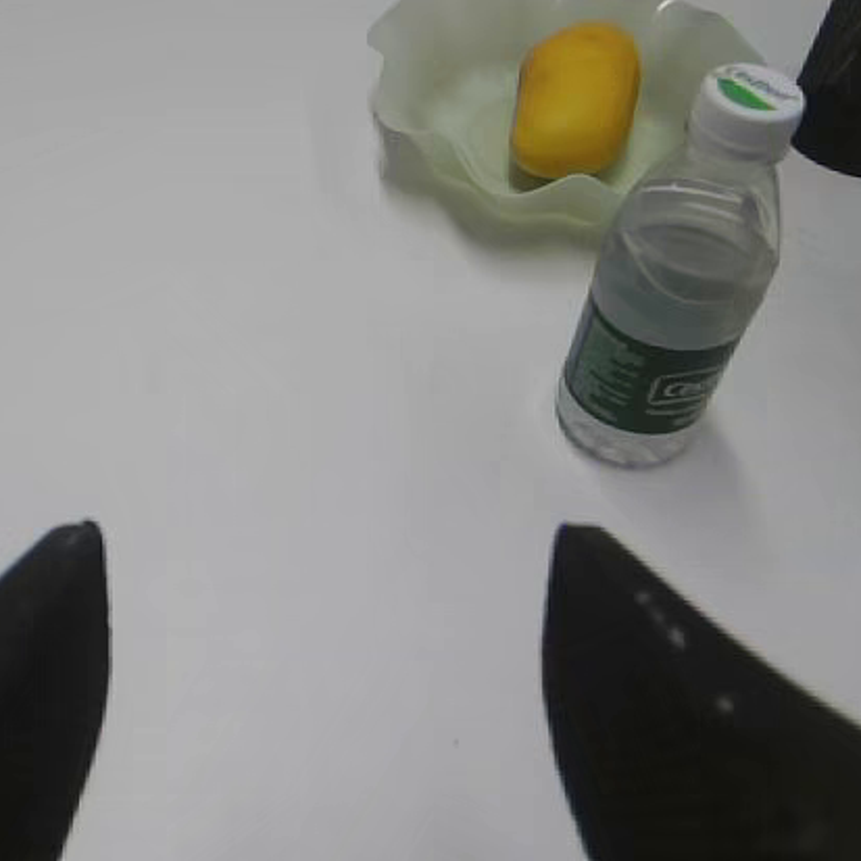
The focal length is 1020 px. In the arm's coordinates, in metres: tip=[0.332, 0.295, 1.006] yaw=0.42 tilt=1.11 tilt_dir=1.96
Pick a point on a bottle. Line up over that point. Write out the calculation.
Bottle: at (686, 265)
Spot straight below the gripper: below the image
Offset right in the image ≈ 0.136 m
Offset up in the image ≈ 0.194 m
Image right, in the arm's axes = (cos(yaw), sin(yaw)) = (cos(0.42), sin(0.42)) = (0.913, 0.408)
Image up, in the arm's axes = (-sin(yaw), cos(yaw)) = (-0.408, 0.913)
Move = offset right × image right + offset up × image up = 0.136 × (0.913, 0.408) + 0.194 × (-0.408, 0.913) = (0.045, 0.233) m
New position = tip + move = (0.332, 0.295) + (0.045, 0.233) = (0.377, 0.528) m
Distance to move = √(0.045² + 0.233²) = 0.237 m
Lined up before the move (within 0.02 m)? 0.237 ≥ 0.02, so no
